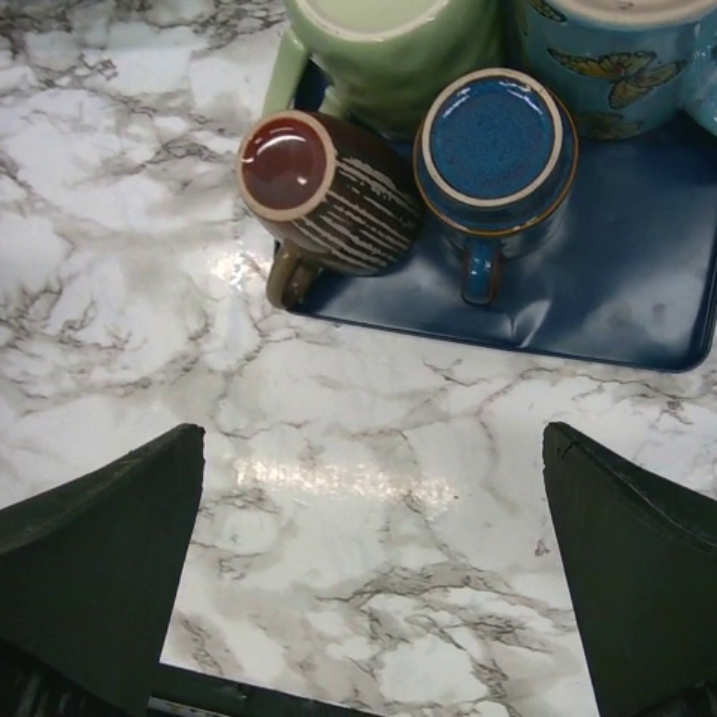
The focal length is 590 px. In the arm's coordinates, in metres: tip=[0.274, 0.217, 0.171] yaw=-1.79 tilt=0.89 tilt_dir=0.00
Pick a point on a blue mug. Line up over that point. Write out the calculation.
Blue mug: pixel (496, 145)
Going straight down, the gripper lands at: (461, 395)
Gap right in the picture ≈ 0.026 m
Gap up in the picture ≈ 0.096 m
Picture right, in the arm's axes = (cos(yaw), sin(yaw)) = (cos(-1.79), sin(-1.79)) = (-0.217, -0.976)
Picture up, in the arm's axes = (-sin(yaw), cos(yaw)) = (0.976, -0.217)
Move = gap right * picture right + gap up * picture up = 0.026 * (-0.217, -0.976) + 0.096 * (0.976, -0.217) = (0.088, -0.046) m
Target = tip + move = (0.274, 0.217) + (0.088, -0.046) = (0.362, 0.171) m
Distance to move = sqrt(0.088^2 + (-0.046)^2) = 0.099 m
Already lined up (within 0.02 m)? 0.099 >= 0.02, so no
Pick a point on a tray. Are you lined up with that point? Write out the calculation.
Tray: pixel (625, 292)
Going straight down, the gripper lands at: (461, 395)
Gap right in the picture ≈ 0.078 m
Gap up in the picture ≈ 0.049 m
Picture right, in the arm's axes = (cos(yaw), sin(yaw)) = (cos(-1.79), sin(-1.79)) = (-0.217, -0.976)
Picture up, in the arm's axes = (-sin(yaw), cos(yaw)) = (0.976, -0.217)
Move = gap right * picture right + gap up * picture up = 0.078 * (-0.217, -0.976) + 0.049 * (0.976, -0.217) = (0.031, -0.087) m
Target = tip + move = (0.274, 0.217) + (0.031, -0.087) = (0.305, 0.130) m
Distance to move = sqrt(0.031^2 + (-0.087)^2) = 0.092 m
Lined up (within 0.02 m)? 0.092 >= 0.02, so no
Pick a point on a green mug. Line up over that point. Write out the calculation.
Green mug: pixel (386, 53)
Going straight down, the gripper lands at: (461, 395)
Gap right in the picture ≈ -0.013 m
Gap up in the picture ≈ 0.130 m
Picture right, in the arm's axes = (cos(yaw), sin(yaw)) = (cos(-1.79), sin(-1.79)) = (-0.217, -0.976)
Picture up, in the arm's axes = (-sin(yaw), cos(yaw)) = (0.976, -0.217)
Move = gap right * picture right + gap up * picture up = -0.013 * (-0.217, -0.976) + 0.130 * (0.976, -0.217) = (0.130, -0.016) m
Target = tip + move = (0.274, 0.217) + (0.130, -0.016) = (0.404, 0.201) m
Distance to move = sqrt(0.130^2 + (-0.016)^2) = 0.131 m
Already lined up (within 0.02 m)? 0.131 >= 0.02, so no
